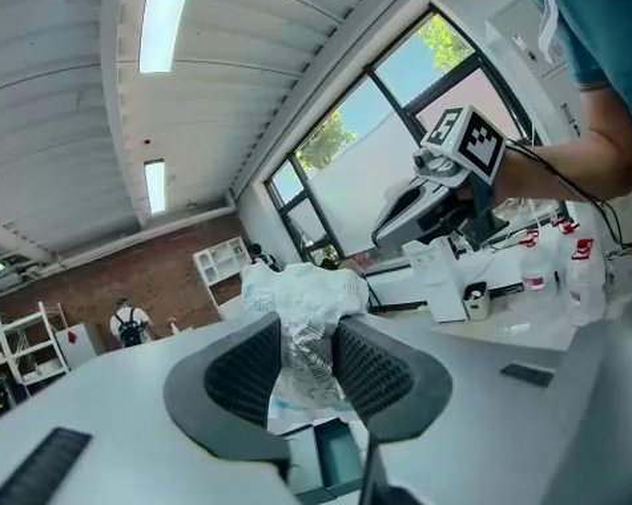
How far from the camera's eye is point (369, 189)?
8.991 ft

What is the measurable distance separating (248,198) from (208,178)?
974mm

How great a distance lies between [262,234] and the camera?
4353 millimetres

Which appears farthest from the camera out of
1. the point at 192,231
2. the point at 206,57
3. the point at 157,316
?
the point at 192,231

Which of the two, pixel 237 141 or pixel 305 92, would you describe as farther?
pixel 237 141

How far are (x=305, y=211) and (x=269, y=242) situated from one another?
1.153 meters

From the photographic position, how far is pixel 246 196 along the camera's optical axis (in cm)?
413.6

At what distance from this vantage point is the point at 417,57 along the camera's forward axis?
4.925ft

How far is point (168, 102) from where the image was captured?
144.7cm

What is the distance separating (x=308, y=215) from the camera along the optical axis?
373.2cm

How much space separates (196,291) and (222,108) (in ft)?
13.044

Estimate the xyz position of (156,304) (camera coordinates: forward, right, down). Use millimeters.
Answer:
(3695, -3432, 1274)

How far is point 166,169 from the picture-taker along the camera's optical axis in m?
2.438

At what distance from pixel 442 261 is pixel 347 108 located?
89.77 inches

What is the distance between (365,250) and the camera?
3.286 metres

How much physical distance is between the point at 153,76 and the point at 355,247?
349.1 centimetres

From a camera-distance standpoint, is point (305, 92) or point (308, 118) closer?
point (305, 92)

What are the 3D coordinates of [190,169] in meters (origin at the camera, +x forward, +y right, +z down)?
(2.824, -2.112, -1.340)

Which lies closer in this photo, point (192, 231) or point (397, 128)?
point (397, 128)

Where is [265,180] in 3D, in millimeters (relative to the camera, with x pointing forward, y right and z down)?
(3960, -1072, -1518)

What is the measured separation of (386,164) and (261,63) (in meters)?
1.996

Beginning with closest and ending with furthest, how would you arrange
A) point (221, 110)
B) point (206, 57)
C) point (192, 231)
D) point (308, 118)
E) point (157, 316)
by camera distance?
point (206, 57) < point (221, 110) < point (308, 118) < point (157, 316) < point (192, 231)

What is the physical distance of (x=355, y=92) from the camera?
6.991ft
